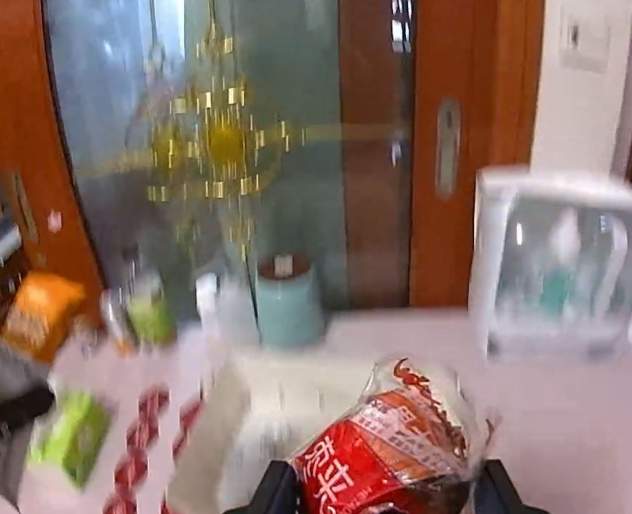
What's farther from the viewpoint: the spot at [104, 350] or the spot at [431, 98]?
The spot at [104, 350].

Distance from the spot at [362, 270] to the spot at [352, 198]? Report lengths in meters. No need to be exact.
0.14m.

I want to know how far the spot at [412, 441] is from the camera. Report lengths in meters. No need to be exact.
0.10m.

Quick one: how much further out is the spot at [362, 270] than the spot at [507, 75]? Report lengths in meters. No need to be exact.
0.23m.

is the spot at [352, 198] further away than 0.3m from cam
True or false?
True.

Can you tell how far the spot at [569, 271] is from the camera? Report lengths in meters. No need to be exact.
0.56m.

